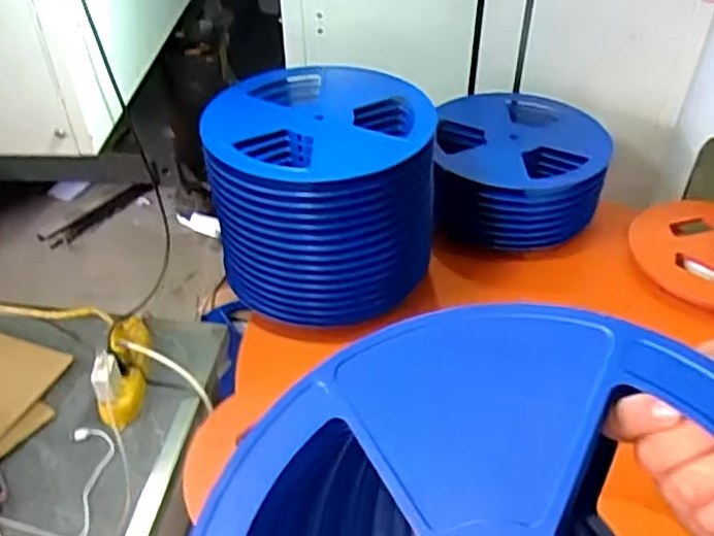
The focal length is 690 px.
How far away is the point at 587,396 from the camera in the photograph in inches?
13.18

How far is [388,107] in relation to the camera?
103.1 cm

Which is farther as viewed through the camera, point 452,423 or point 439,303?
point 439,303

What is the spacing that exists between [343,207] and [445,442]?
562 millimetres

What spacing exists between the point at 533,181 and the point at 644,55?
0.59 m

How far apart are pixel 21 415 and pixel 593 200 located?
94.0 centimetres

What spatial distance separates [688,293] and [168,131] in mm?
1435

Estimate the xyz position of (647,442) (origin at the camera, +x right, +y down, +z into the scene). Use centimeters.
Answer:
(14.2, 8.5, 33.4)

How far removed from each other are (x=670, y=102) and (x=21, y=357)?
1411 millimetres

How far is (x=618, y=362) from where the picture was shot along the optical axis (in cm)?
33.5

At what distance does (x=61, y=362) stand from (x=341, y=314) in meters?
0.44

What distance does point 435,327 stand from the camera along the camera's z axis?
0.37 m

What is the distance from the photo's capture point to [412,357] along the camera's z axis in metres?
0.37

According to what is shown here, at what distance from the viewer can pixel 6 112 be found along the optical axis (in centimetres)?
83.2

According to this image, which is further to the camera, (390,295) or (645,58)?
(645,58)

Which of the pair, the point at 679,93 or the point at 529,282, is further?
the point at 679,93

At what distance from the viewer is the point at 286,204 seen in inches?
34.59

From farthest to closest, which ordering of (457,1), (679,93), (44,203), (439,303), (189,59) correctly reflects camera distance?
(44,203), (189,59), (679,93), (457,1), (439,303)

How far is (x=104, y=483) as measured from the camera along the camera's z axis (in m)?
0.90

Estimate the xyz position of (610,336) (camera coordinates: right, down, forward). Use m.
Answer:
(0.126, 0.034, 0.341)

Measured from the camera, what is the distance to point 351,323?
1023mm

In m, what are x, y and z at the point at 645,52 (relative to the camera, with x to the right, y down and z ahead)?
(0.608, -0.456, 1.444)

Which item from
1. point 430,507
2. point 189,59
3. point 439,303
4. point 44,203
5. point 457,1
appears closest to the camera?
point 430,507
